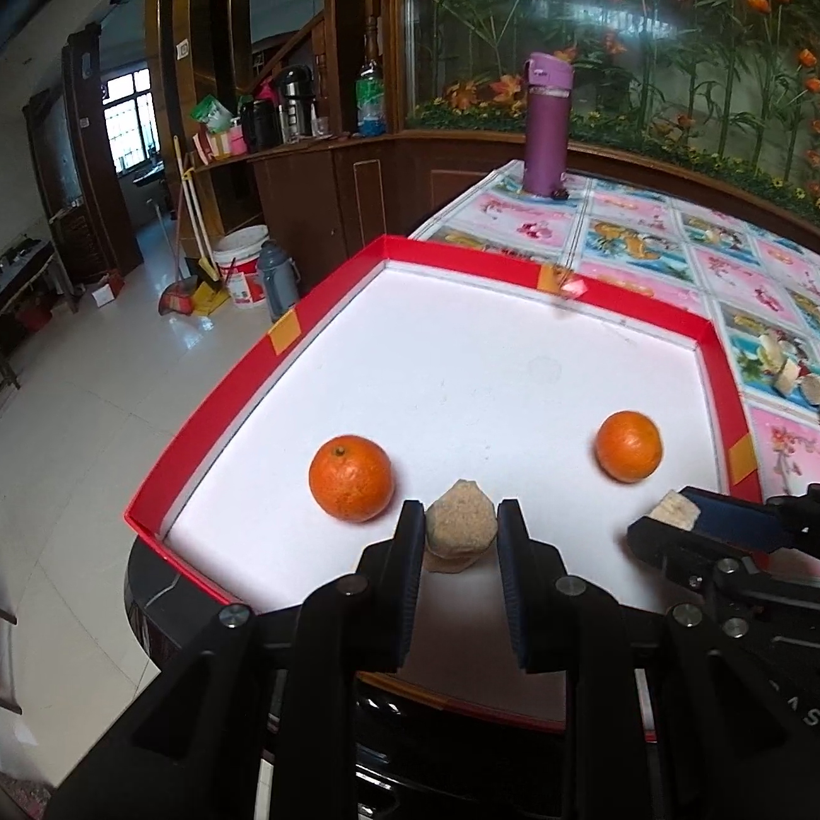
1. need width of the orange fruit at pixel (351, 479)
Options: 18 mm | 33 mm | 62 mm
33 mm
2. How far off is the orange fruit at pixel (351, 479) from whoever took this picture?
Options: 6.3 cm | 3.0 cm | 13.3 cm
13.3 cm
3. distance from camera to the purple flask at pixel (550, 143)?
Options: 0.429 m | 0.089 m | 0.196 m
0.429 m
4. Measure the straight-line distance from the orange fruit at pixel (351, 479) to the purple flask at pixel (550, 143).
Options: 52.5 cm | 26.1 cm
52.5 cm
